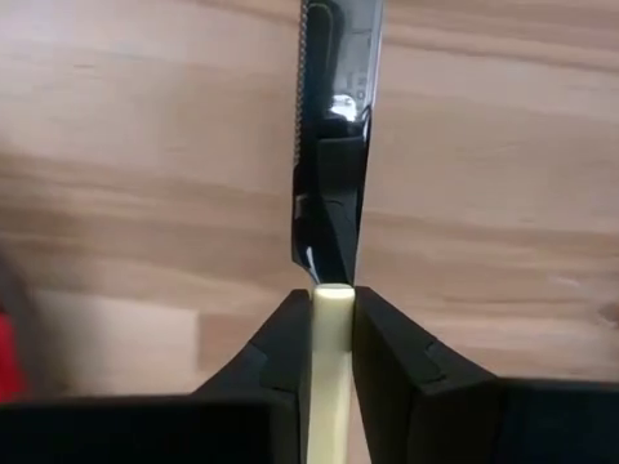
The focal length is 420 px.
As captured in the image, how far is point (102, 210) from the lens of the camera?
139mm

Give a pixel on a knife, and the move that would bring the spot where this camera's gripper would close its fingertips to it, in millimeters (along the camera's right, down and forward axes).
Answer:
(334, 117), offset (1, -43, -20)

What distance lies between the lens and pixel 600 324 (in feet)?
0.512

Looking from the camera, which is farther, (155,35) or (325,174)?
(155,35)

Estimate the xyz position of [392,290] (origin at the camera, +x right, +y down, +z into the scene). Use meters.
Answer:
(0.029, 0.021, 0.151)

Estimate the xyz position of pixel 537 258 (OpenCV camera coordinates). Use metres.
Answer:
(0.076, 0.009, 0.145)

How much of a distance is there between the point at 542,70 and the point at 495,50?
0.047ft

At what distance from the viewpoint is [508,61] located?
118mm

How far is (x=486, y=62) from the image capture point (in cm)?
11.9

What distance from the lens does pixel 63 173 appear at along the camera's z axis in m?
0.134

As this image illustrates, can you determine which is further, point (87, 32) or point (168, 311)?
point (168, 311)

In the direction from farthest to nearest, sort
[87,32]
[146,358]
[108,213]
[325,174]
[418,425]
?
1. [146,358]
2. [108,213]
3. [87,32]
4. [325,174]
5. [418,425]

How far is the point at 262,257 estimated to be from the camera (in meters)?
0.146

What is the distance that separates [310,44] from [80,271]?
0.119 meters

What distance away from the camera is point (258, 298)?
0.154 meters

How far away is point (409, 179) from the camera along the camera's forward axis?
0.134 meters

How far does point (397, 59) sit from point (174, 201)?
0.268 feet
